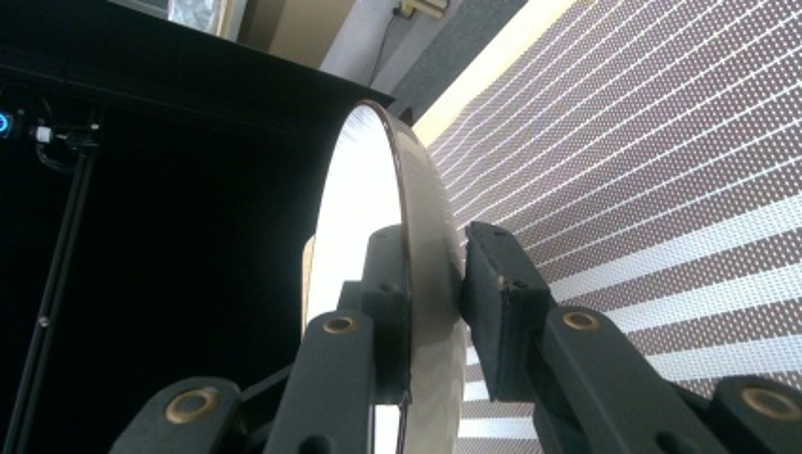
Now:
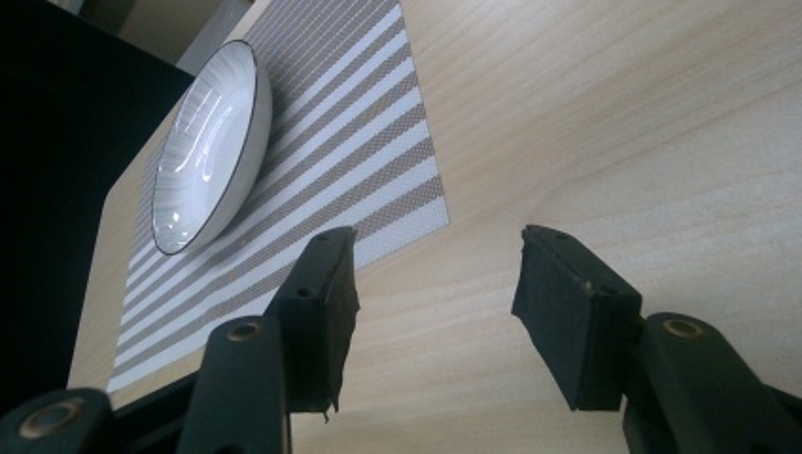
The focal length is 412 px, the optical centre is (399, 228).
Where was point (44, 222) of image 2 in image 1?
[234, 240]
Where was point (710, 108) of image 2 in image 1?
out of view
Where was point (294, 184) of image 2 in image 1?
hidden
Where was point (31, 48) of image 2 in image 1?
[208, 82]
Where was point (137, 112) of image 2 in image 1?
[295, 125]
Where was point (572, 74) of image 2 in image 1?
out of view
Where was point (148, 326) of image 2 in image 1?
out of view
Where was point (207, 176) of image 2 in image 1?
hidden
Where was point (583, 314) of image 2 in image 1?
on the gripper
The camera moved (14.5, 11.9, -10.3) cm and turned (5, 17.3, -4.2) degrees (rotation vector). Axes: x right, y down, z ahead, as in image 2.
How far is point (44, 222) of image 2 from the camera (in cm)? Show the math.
Same point in image 1: (234, 240)
Lens distortion: small
Without the rotation = (234, 240) rotated by (-5, -17.3, 4.2) degrees = (60, 263)
Shift in y = 263 - 222 = 41 px
Pixels from centre = 263 - 228 = 35 px
Depth = (focal length * move down - pixels from centre * move ahead) / shift = (412 * 11.9 - 35 * (-10.3)) / 41 = (4902.8 - (-360.5)) / 41 = 5263.3 / 41 = 128.4 cm
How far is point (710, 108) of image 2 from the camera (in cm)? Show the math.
Same point in image 1: out of view, so can't triangulate
Depth: about 12.5 cm
